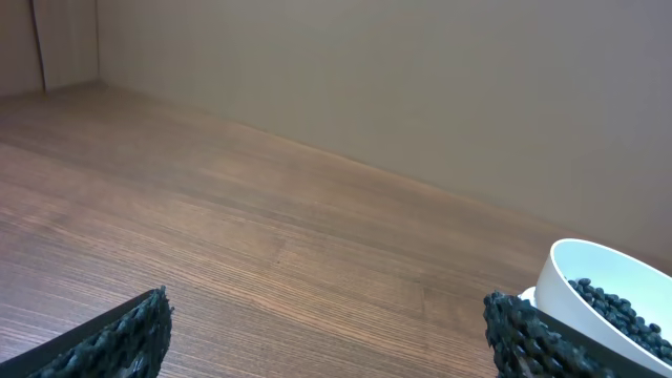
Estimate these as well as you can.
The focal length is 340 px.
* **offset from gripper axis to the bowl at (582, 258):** right by 254 mm and down by 145 mm
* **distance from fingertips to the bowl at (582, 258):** 361 mm
